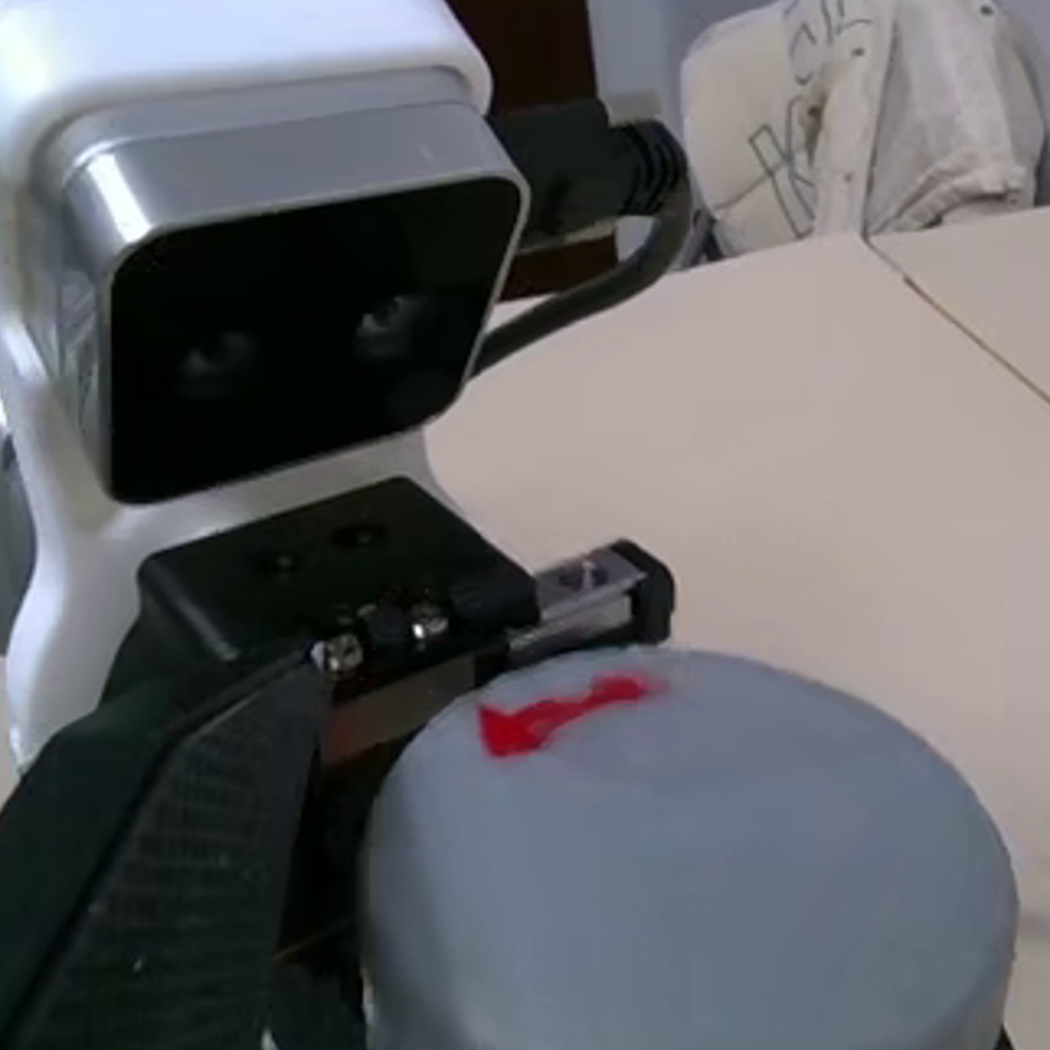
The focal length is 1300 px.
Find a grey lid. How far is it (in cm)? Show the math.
Location: (695, 943)
Opposite edges: (368, 884), (1011, 956)
Apparent span = √((1011 − 368)² + (956 − 884)²) = 647 px
Actual span ≈ 4.6 cm
Distance from the camera = focal length × actual span ÷ apparent span = 1300 × 4.6 ÷ 647 = 9.2 cm
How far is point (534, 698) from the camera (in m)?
0.109
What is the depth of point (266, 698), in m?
0.084
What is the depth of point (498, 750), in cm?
10.3
